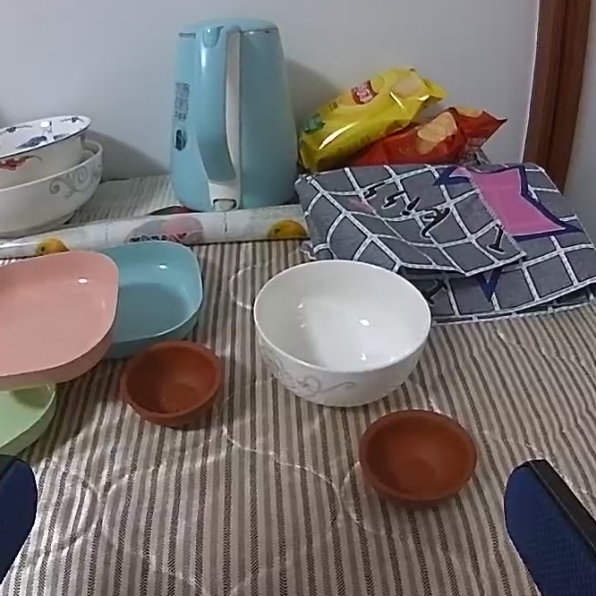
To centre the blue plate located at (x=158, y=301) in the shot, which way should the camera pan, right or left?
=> left
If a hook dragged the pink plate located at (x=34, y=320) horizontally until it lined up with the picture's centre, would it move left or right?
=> right
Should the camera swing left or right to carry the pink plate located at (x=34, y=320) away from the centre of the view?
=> right
